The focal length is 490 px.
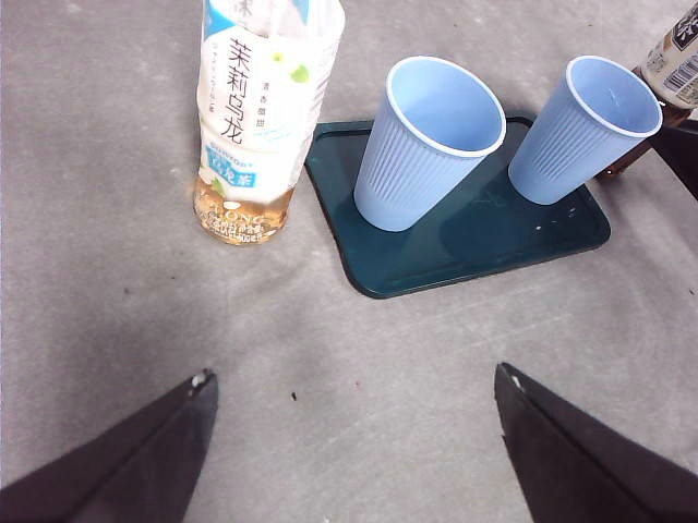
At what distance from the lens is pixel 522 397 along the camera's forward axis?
0.102 metres

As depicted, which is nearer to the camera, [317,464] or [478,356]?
[317,464]

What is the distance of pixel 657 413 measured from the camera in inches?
15.20

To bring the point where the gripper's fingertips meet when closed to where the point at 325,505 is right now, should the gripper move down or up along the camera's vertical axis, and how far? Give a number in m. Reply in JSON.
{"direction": "down", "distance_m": 0.109}

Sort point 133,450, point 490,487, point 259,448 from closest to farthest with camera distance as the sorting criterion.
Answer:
point 133,450, point 259,448, point 490,487

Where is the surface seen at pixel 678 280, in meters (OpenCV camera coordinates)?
(0.303, 0.017, 0.469)

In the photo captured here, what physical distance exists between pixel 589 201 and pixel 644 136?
0.368 ft

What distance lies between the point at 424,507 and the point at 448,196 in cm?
24.2

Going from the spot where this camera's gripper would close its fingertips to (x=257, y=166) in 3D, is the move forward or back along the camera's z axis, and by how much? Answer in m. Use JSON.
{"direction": "forward", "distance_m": 0.150}

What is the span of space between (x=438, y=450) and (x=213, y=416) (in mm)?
234

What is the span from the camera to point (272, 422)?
0.297m

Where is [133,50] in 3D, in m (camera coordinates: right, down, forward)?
(-0.179, -0.170, 0.399)

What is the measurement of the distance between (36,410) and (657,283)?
0.489m

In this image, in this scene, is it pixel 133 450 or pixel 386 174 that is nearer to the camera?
pixel 133 450

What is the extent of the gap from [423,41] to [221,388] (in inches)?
16.37

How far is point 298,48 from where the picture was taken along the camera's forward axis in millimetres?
214

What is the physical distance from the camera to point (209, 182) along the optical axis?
0.301 m

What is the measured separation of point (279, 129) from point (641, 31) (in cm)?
67.7

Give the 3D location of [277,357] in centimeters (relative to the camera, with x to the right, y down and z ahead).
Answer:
(-5.1, 6.1, 31.6)

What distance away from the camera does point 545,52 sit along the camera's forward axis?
0.591 m

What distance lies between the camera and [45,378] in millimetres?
272

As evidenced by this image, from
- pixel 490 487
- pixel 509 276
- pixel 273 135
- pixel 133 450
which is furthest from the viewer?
pixel 509 276

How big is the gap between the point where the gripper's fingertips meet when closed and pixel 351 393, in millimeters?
204

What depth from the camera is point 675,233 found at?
0.502m

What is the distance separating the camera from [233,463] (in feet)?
0.918

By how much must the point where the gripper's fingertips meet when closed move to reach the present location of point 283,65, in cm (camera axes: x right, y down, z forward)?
(-3.4, -11.6, 9.6)

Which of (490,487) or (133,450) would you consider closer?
(133,450)
